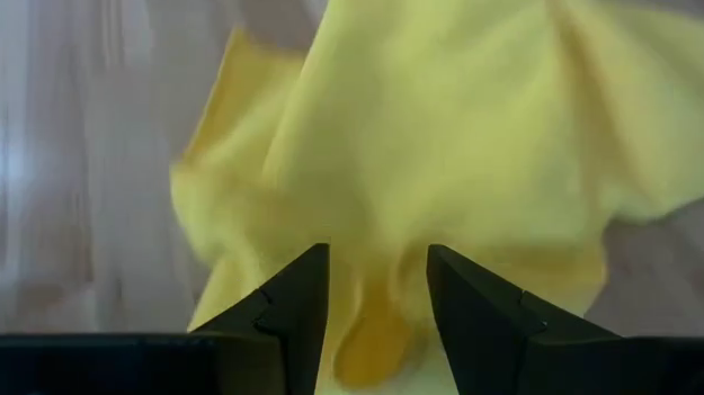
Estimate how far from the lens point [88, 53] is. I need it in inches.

Approximately 8.1in

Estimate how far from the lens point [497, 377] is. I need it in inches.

Approximately 2.6in

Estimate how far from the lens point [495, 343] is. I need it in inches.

Approximately 2.7in

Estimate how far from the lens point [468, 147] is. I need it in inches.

Approximately 5.6in

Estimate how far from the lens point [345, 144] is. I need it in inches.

Approximately 6.0in

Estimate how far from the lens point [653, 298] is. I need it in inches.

Approximately 4.9in

